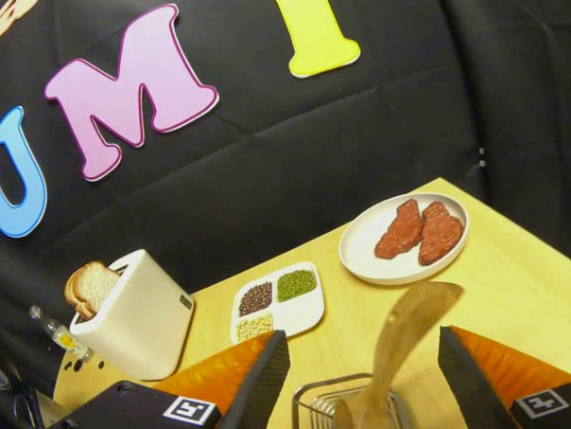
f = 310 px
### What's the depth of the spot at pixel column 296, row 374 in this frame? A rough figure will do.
From where the picture was taken, the spot at pixel column 296, row 374 is about 32 centimetres away.

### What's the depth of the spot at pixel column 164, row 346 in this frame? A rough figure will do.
From where the picture was taken, the spot at pixel column 164, row 346 is about 43 centimetres away.

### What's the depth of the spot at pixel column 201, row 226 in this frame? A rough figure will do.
From where the picture was taken, the spot at pixel column 201, row 226 is about 66 centimetres away.

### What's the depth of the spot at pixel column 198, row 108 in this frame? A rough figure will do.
From where the picture was taken, the spot at pixel column 198, row 108 is about 58 centimetres away.

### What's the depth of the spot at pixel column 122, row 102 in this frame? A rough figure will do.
From where the picture was taken, the spot at pixel column 122, row 102 is about 54 centimetres away.

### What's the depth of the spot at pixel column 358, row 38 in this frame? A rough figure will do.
From where the picture was taken, the spot at pixel column 358, row 38 is about 58 centimetres away.

